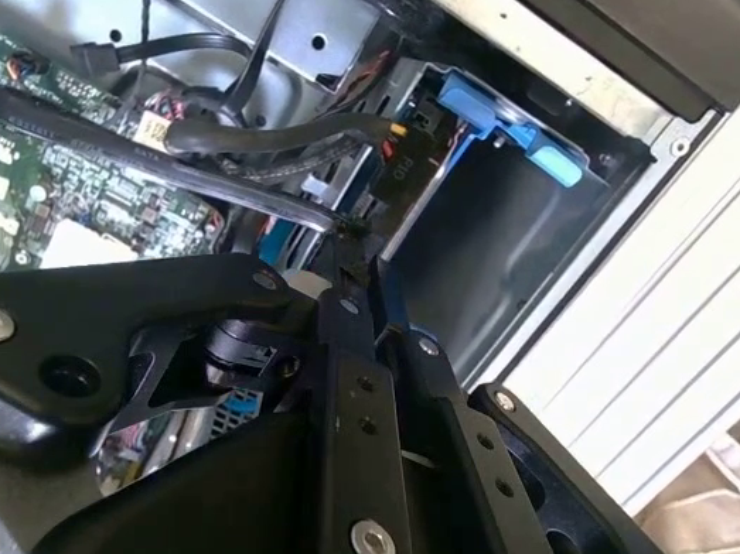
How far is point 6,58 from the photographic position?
10.44 inches

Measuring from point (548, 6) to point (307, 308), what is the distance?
3.74 inches

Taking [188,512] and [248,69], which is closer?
[188,512]

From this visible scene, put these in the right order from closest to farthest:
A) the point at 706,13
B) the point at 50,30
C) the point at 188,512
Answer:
the point at 188,512 → the point at 706,13 → the point at 50,30

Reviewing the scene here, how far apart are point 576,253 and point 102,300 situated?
13.7 cm

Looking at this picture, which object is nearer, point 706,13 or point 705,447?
point 706,13

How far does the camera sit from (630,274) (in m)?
0.362

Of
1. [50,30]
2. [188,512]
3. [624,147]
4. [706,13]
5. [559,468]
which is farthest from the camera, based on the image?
[50,30]

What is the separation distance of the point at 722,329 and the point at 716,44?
295mm

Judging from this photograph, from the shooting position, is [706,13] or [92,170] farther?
[92,170]

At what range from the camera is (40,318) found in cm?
7.1

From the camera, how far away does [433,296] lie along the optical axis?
0.249m

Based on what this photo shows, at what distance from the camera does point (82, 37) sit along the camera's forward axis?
275mm

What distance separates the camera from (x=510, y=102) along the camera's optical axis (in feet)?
0.535

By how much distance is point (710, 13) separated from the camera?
0.474ft

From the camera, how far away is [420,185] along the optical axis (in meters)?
0.171

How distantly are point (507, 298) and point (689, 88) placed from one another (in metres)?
0.084

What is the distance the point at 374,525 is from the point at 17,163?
300 millimetres

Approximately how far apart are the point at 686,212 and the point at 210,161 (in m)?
0.306

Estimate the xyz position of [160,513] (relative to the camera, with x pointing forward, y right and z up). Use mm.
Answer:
(61, -24, -27)

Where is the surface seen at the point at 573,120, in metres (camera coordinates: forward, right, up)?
(0.165, 0.058, 0.045)

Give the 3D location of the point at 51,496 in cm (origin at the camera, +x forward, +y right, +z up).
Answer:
(6.1, -3.7, -2.5)

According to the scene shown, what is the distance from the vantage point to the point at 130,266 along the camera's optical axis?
0.091 meters
